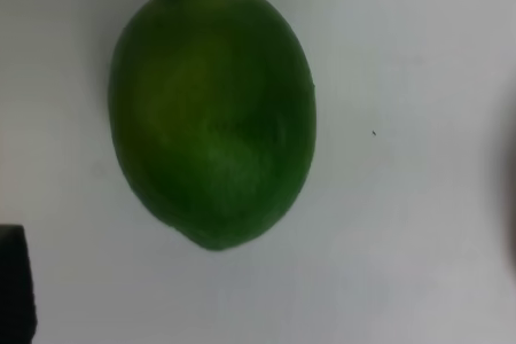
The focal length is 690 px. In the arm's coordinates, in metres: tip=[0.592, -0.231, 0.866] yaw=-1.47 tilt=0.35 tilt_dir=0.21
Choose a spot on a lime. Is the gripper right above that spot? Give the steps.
Lime: at (212, 94)
Going straight down, the gripper lands at: (304, 175)
Offset right in the image ≈ -0.023 m
Offset up in the image ≈ 0.030 m
Image right, in the arm's axes = (cos(yaw), sin(yaw)) = (cos(-1.47), sin(-1.47)) = (0.101, -0.995)
Image up, in the arm's axes = (-sin(yaw), cos(yaw)) = (0.995, 0.101)
Move = offset right * image right + offset up * image up = -0.023 * (0.101, -0.995) + 0.030 * (0.995, 0.101) = (0.028, 0.026) m
Target = tip + move = (0.592, -0.231) + (0.028, 0.026) = (0.620, -0.205) m
Distance to move = sqrt(0.028^2 + 0.026^2) = 0.038 m
Lined up (within 0.02 m)? 0.038 >= 0.02, so no
